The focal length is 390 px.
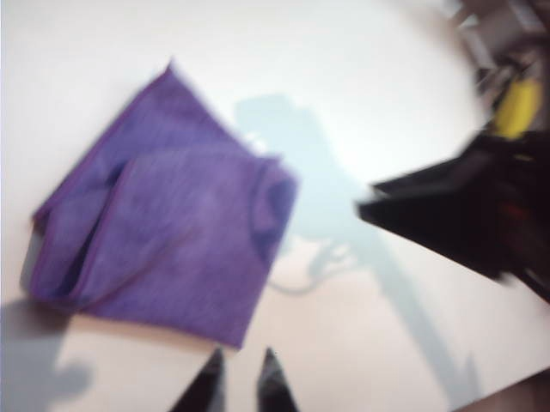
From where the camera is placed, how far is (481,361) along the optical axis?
54.7cm

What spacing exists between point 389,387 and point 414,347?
6.7cm

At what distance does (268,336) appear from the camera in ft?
1.03

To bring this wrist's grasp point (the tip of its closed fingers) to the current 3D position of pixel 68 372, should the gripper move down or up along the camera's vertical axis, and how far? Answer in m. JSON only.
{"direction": "down", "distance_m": 0.054}

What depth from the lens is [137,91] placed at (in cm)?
29.3

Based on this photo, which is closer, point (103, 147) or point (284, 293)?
point (103, 147)

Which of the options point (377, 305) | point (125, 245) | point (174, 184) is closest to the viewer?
point (125, 245)

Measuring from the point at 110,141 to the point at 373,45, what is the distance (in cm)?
43.4

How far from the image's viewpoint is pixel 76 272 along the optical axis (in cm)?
21.5

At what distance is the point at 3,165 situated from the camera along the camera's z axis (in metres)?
0.22

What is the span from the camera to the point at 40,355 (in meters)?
0.21

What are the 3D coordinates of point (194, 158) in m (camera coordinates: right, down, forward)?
(-0.062, -0.035, 0.278)

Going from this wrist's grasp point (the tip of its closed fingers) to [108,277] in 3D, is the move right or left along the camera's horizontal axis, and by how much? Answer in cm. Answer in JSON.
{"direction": "left", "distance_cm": 8.7}

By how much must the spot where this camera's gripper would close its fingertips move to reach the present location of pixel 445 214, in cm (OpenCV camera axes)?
(9.6, -3.4, 11.2)

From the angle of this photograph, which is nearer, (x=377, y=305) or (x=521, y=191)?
(x=521, y=191)

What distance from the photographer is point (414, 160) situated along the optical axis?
0.56 metres

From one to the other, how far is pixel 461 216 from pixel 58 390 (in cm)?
23.4

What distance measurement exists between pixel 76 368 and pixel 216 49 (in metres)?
0.28

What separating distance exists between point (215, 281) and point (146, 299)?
0.167 ft

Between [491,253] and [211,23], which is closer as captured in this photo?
[491,253]

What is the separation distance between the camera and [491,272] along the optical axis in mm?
195

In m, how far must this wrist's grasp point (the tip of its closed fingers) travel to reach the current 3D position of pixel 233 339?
0.19

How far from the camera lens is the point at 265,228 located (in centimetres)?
31.8

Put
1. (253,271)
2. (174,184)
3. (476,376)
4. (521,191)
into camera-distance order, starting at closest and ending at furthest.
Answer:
(521,191) < (174,184) < (253,271) < (476,376)

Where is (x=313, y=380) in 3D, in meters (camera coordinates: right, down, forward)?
(0.026, 0.149, 0.335)

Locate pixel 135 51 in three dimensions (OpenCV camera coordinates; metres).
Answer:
(-0.113, -0.119, 0.301)

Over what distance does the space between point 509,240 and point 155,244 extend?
7.64 inches
